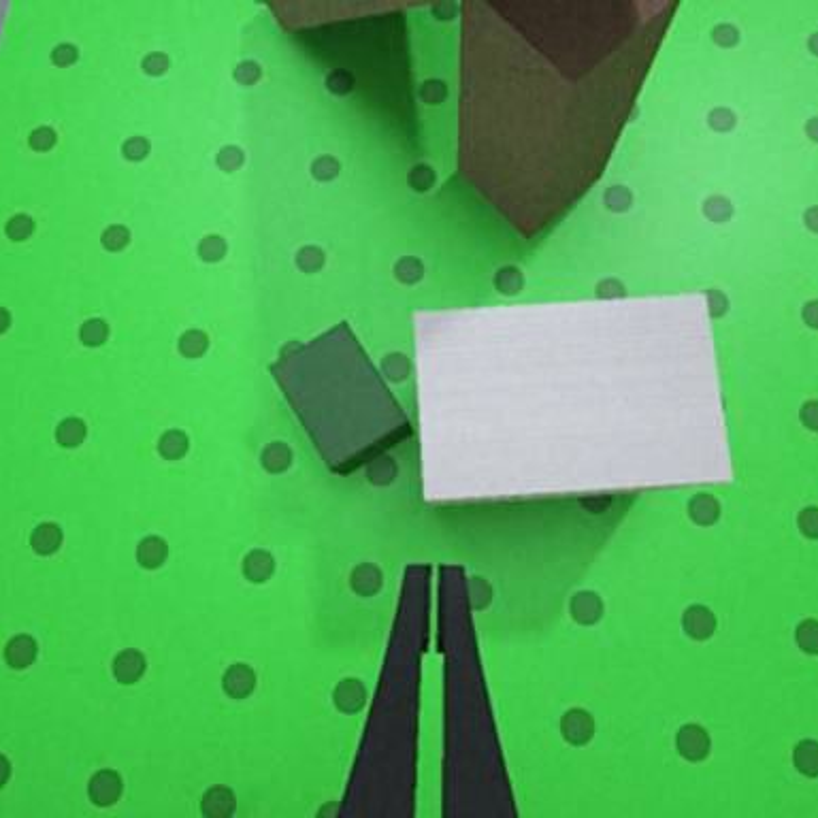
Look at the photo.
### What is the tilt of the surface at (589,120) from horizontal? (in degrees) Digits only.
90

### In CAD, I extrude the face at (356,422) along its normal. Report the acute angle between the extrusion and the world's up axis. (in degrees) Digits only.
0

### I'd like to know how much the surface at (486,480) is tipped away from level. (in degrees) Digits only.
0

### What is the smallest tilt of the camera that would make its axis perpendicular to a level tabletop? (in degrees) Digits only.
11

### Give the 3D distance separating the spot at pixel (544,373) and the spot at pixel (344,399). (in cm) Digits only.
7.6

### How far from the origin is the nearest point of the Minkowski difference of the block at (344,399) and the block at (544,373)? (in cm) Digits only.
0.5

